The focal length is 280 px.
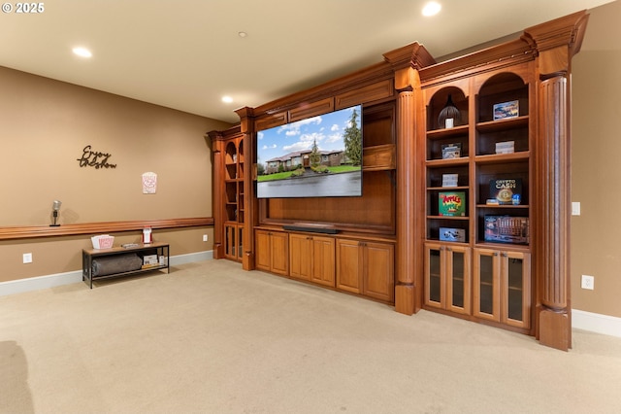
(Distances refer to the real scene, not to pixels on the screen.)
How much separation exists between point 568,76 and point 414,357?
257 centimetres

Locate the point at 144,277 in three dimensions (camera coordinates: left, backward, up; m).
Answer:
(2.59, -4.36, -1.10)

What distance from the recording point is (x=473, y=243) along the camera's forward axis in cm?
273

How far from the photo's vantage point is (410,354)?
7.11 ft

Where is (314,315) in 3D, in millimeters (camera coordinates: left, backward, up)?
(-46, -2914, -1128)

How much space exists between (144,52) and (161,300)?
9.45 ft

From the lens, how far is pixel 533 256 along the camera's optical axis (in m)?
2.45

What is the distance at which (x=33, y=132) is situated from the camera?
3.77m

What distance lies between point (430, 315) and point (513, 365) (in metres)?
0.92

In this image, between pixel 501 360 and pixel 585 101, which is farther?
pixel 585 101

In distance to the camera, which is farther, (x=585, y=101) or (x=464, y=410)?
(x=585, y=101)

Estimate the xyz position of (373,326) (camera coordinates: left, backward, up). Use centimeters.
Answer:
(-60, -266, -113)

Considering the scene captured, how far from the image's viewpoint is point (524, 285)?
248cm

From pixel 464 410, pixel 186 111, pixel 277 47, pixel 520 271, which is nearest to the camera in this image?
pixel 464 410

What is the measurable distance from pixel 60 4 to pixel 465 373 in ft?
14.3

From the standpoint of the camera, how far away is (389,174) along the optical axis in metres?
3.34

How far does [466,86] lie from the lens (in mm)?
2773

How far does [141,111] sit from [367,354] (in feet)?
16.5

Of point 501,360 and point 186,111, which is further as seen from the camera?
point 186,111

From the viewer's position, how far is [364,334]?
2.49m

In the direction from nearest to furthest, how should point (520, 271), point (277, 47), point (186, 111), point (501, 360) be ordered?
point (501, 360) < point (520, 271) < point (277, 47) < point (186, 111)

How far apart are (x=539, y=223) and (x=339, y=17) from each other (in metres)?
2.54

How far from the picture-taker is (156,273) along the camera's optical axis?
4574 mm
